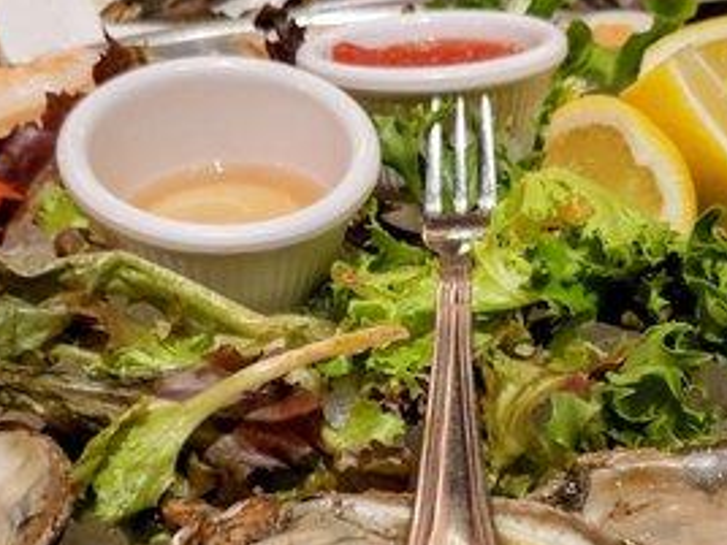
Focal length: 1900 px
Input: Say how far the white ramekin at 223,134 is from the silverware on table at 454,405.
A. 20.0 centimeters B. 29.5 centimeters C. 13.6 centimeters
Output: C
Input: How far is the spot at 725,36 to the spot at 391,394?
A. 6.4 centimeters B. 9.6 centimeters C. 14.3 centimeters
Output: C
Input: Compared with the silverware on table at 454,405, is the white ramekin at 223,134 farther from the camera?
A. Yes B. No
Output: A
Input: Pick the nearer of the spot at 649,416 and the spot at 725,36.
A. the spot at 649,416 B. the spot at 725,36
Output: A
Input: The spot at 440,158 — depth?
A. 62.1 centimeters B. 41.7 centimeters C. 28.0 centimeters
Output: B
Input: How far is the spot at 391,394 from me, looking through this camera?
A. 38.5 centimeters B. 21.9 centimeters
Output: A
